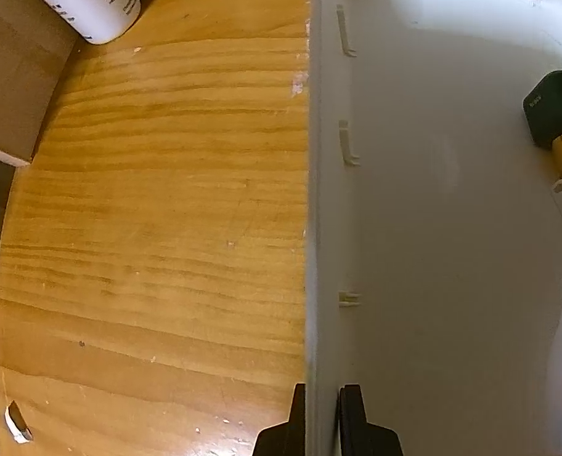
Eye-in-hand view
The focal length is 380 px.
Input: Tell me the distance from the camera to point (514, 53). Use cm.
Output: The camera is 18.7 centimeters from point (514, 53).
Input: Tell me the distance from the camera to the white rectangular plastic bin at (448, 256). Use cm. Write not visible for anything that's not in the picture.
Output: Maybe 17.4 centimeters.
